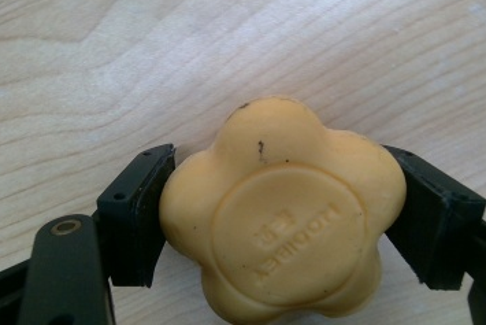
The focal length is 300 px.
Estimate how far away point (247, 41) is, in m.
0.102
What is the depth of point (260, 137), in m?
0.062
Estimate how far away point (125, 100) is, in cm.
10.5
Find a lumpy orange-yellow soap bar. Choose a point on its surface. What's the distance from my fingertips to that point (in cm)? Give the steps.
Where the fingertips would meet: at (267, 180), depth ≈ 11.4 cm
Lumpy orange-yellow soap bar: at (281, 203), depth ≈ 6.3 cm
Ahead = object depth - fingertip depth = 6.3 - 11.4 = -5.1 cm
Right of the fingertips ≈ -0.1 cm
Down from the fingertips ≈ 0.2 cm
Distance = sqrt(ahead^2 + right^2 + down^2) = sqrt((-5.1)^2 + (-0.1)^2 + 0.2^2) = 5.1 cm
